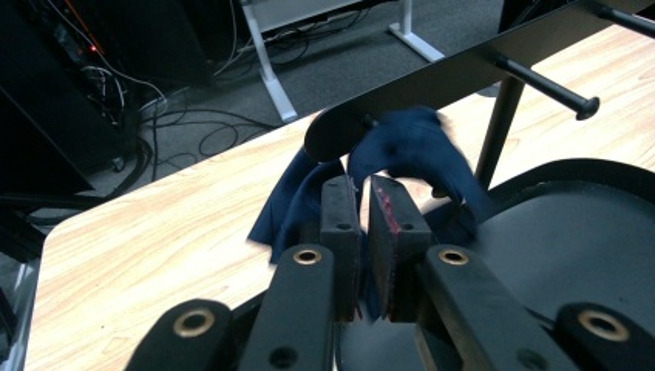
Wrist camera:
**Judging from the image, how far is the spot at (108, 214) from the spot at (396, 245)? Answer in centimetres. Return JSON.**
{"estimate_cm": 40.3}

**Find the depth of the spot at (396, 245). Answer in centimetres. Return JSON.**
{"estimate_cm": 7.6}

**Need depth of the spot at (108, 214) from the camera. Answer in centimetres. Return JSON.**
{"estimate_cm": 37.9}

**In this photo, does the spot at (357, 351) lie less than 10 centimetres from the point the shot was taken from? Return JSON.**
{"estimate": false}

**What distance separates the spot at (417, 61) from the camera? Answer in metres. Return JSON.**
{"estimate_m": 1.600}

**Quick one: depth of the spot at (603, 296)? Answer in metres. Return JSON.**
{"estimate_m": 0.243}

